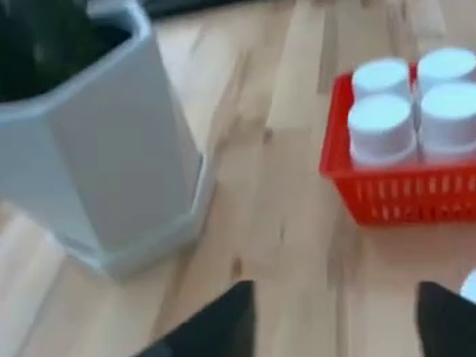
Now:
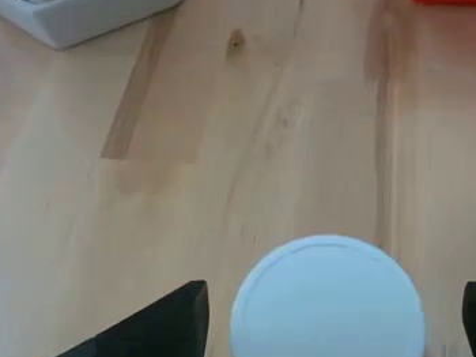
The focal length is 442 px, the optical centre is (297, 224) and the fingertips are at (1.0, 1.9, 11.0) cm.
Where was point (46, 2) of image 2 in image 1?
[108, 255]
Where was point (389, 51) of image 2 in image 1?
[343, 262]
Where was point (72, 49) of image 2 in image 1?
[124, 283]
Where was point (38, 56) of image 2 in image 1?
[102, 287]
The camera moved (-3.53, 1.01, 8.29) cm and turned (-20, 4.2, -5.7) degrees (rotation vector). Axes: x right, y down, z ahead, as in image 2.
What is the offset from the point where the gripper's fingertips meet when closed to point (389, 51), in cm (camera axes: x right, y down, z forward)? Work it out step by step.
In image 1: (343, 262)
Lens distortion: small
With the camera's turn undone = (343, 262) rotated by (20, -4.2, 5.7) degrees = (315, 108)
Shift in x = 315 − 389 = -74 px
Pixels from centre = 315 − 297 = 18 px
Depth = (focal length × move right − pixels from centre × move ahead) / shift = (442 × (-3.53) − 18 × 8.29) / (-74) = (-1560.26 − 149.22) / (-74) = -1709.48 / (-74) = 23.1 cm
Right of the camera = (x − centre x) × depth / focal length = (389 − 297) × 23.1 / 442 = 4.8 cm
Down from the camera = (y − centre y) × depth / focal length = (51 − 224) × 23.1 / 442 = -9.0 cm
From the fingertips = (right, down, depth) − fingertips = (4.8, -9.0, 23.1) − (1.0, 1.9, 11.0) = (3.8, -10.9, 12.1) cm
Would closing now pinch that exact spot? no
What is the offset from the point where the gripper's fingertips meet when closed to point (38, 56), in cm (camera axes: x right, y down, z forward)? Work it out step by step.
In image 1: (102, 287)
Lens distortion: small
With the camera's turn undone = (102, 287) rotated by (20, -4.2, 5.7) degrees = (60, 108)
Shift in y = 108 − 56 = 52 px
Pixels from centre = 108 − 224 = -116 px
Depth = (focal length × move down − pixels from centre × move ahead) / shift = (442 × 1.01 − (-116) × 8.29) / 52 = (446.42 − (-961.64)) / 52 = 1408.06 / 52 = 27.1 cm
Right of the camera ≈ -16.1 cm
Down from the camera ≈ -10.4 cm
From the fingertips = (right, down, depth) − fingertips = (-16.1, -10.4, 27.1) − (1.0, 1.9, 11.0) = (-17.1, -12.3, 16.1) cm
Would closing now pinch that exact spot? no
